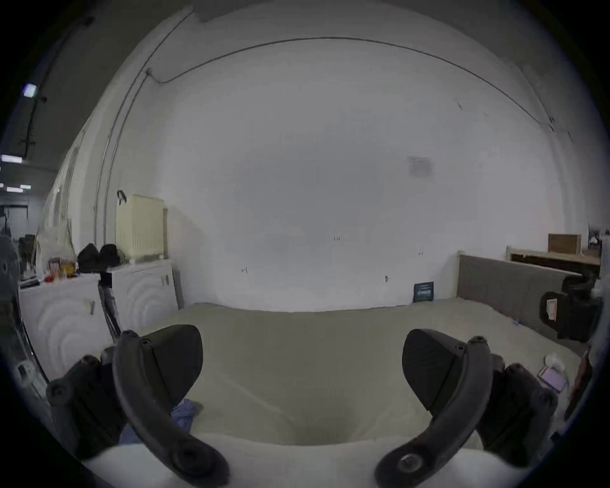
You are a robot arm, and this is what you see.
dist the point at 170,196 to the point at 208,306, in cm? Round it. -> 100 cm.
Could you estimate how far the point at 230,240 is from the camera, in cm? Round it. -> 121 cm.
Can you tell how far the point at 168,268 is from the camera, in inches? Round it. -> 43 in.
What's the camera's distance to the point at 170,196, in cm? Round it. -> 126 cm.
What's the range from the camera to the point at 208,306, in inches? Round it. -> 45 in.
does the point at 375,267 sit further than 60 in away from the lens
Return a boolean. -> False
